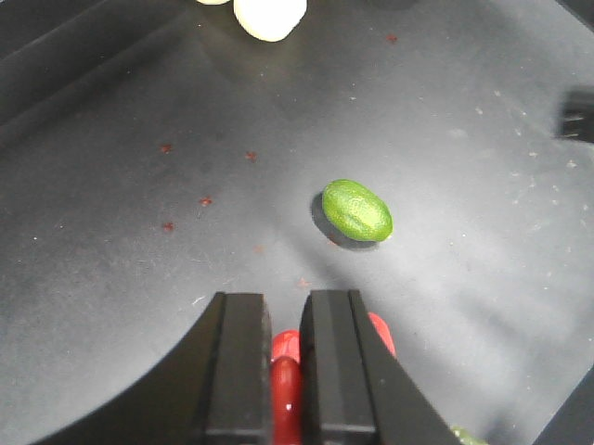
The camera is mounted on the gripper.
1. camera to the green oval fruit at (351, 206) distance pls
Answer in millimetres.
463
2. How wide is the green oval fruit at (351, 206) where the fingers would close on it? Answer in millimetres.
52
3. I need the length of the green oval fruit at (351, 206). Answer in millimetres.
81
